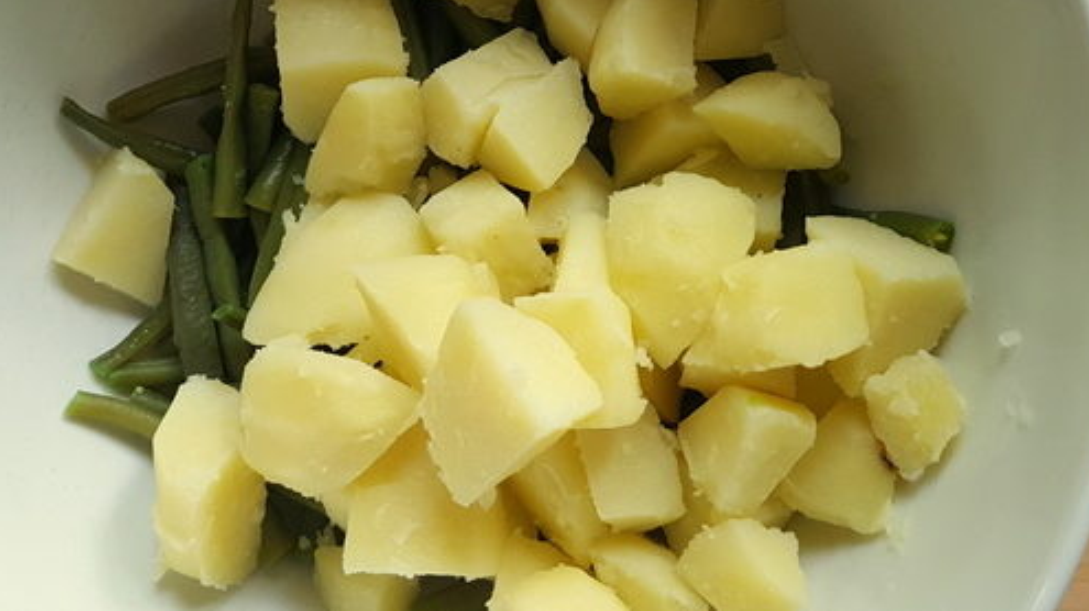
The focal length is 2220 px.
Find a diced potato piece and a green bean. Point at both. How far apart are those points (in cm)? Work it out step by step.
Diced potato piece: at (205, 489), depth ≈ 40.7 cm
Green bean: at (234, 110), depth ≈ 43.5 cm
Difference across the image ≈ 7.0 cm
Depth difference = 43.5 - 40.7 = 2.8 cm
Straight-line distance = sqrt(difference across the image^2 + depth difference^2) = sqrt(7.0^2 + 2.8^2) = 7.5 cm
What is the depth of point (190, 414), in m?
0.418
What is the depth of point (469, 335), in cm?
38.7
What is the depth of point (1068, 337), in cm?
39.1
